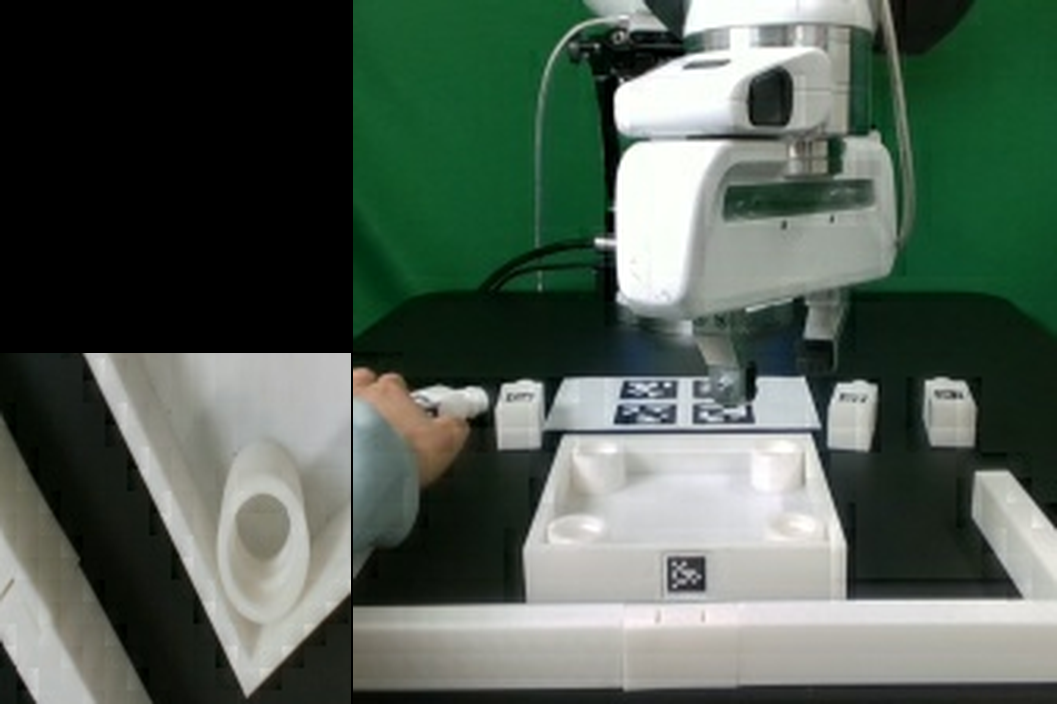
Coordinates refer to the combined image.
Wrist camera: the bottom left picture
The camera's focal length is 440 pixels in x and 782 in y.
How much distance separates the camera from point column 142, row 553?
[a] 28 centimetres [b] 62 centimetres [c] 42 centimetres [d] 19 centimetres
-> [d]
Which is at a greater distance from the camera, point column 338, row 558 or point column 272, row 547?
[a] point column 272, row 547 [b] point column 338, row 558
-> [a]
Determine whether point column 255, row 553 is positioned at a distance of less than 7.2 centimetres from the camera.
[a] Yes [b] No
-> [b]
